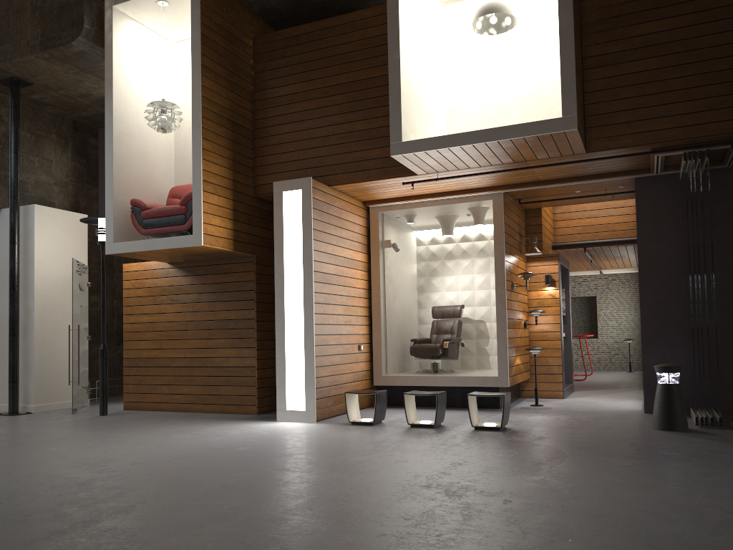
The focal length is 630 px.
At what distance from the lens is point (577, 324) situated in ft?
60.1

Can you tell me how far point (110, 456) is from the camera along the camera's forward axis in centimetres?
585

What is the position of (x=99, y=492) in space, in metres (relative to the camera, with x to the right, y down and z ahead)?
(-1.88, 1.31, 4.46)

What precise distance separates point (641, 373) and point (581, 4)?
10721mm

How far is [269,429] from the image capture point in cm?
738

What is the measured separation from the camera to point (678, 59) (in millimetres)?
6791

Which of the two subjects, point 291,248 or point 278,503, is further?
point 291,248

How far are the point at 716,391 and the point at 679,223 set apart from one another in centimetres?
227

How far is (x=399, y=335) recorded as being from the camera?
1011 cm

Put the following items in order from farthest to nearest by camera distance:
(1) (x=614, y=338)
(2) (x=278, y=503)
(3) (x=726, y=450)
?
(1) (x=614, y=338)
(3) (x=726, y=450)
(2) (x=278, y=503)

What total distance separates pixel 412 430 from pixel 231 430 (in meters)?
2.09

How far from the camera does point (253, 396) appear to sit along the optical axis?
348 inches

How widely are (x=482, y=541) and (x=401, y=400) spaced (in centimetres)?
627

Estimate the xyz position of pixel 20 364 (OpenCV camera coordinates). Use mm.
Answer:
(-5351, 899, 9802)

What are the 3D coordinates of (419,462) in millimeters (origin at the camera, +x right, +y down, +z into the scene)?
(441, 1292, 5243)

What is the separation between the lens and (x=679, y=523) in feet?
11.3

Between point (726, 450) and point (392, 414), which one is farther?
point (392, 414)

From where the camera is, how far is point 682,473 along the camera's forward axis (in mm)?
4669

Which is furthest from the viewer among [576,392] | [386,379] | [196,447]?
[576,392]

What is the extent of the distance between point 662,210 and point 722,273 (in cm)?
105

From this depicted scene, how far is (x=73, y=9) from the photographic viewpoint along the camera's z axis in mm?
8523

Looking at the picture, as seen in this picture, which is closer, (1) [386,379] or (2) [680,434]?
(2) [680,434]

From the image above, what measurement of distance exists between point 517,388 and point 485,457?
4901mm
